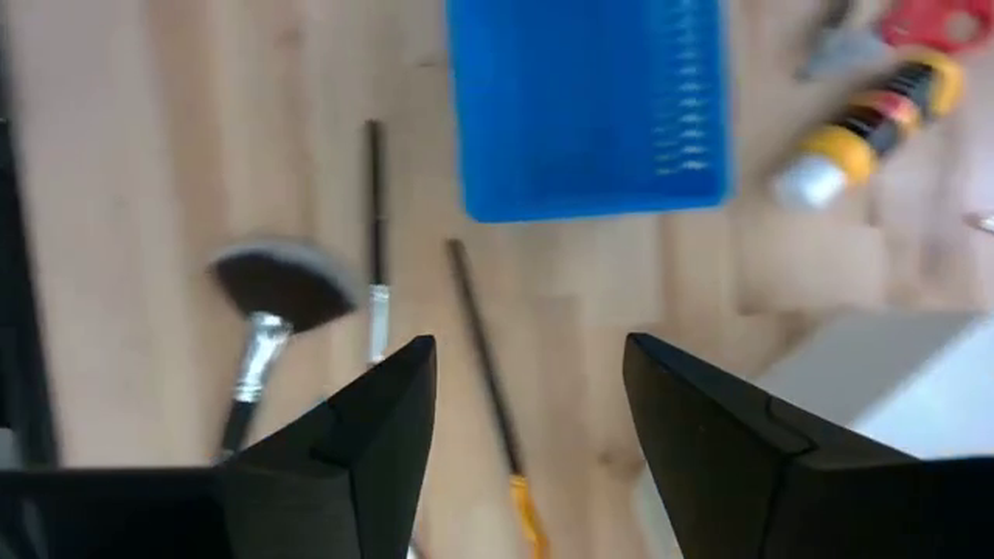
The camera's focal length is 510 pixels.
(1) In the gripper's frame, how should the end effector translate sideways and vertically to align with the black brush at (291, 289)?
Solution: Left by 11.4 cm / down by 4.1 cm
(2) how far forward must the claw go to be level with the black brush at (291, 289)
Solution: 14.1 cm
